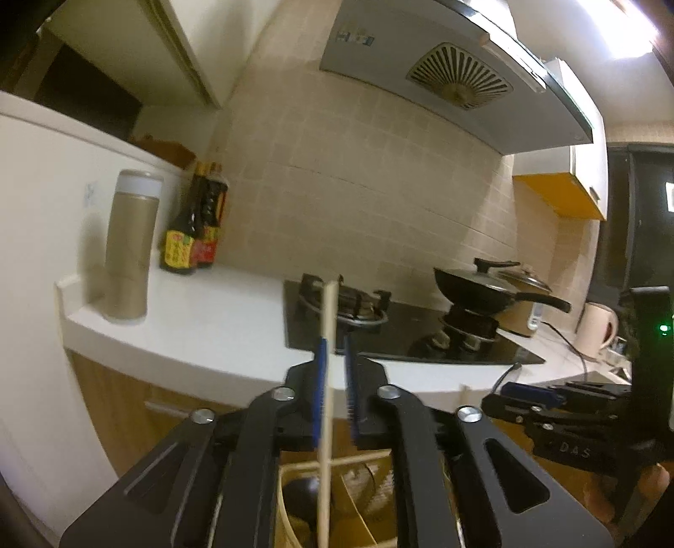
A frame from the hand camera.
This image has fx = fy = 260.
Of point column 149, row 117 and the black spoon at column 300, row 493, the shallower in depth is the black spoon at column 300, row 493.
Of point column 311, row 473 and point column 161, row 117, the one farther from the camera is point column 161, row 117.
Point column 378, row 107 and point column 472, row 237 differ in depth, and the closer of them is point column 378, row 107.
